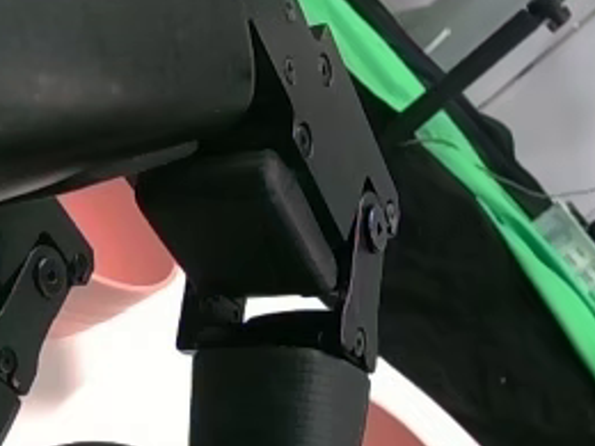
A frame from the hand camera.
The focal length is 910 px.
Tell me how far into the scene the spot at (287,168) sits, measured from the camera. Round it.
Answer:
Roughly 5 inches from the viewpoint.
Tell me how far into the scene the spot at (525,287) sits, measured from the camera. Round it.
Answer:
Roughly 38 inches from the viewpoint.
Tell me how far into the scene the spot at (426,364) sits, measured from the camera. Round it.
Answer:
Roughly 39 inches from the viewpoint.
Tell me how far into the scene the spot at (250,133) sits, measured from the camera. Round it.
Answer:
Roughly 5 inches from the viewpoint.
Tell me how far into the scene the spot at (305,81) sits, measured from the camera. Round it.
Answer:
Roughly 5 inches from the viewpoint.
